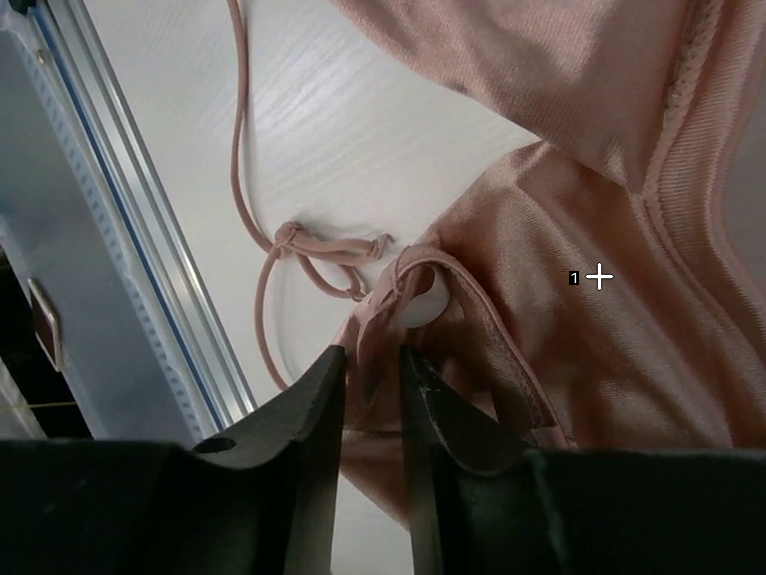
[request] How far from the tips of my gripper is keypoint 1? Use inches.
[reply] ~2.8 inches
